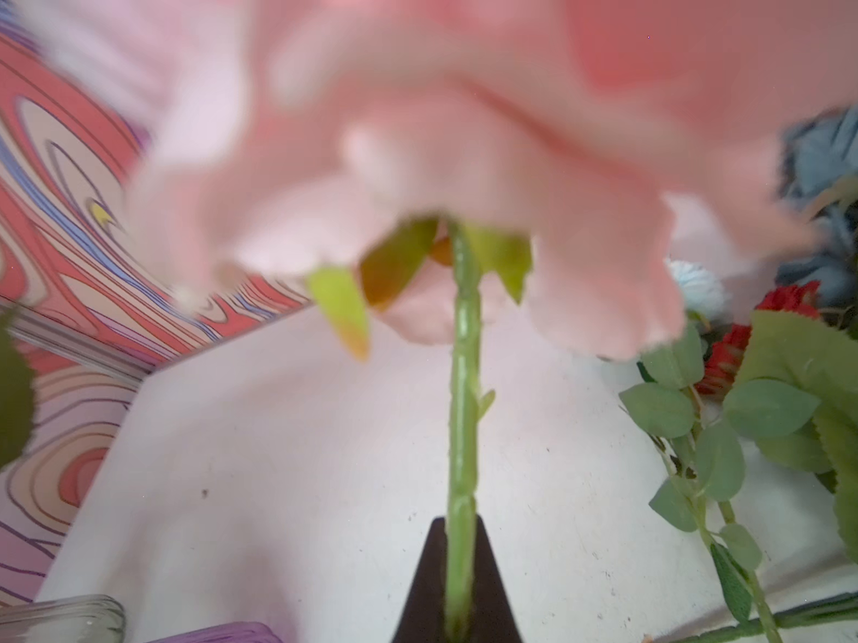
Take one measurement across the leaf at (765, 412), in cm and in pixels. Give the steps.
True size ≈ 3.3 cm
Opposite edges: (753, 439), (780, 381)
Size in pixels = sqrt((780 - 753)^2 + (439 - 381)^2) = 64 px
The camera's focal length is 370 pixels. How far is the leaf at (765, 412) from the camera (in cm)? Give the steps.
Distance = focal length * true size / size in pixels = 370 * 3.3 / 64 = 19.1 cm
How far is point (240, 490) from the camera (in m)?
0.435
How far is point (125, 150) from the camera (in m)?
0.432
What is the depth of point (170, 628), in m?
0.380
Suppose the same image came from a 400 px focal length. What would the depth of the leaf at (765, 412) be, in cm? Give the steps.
Distance = focal length * true size / size in pixels = 400 * 3.3 / 64 = 20.6 cm
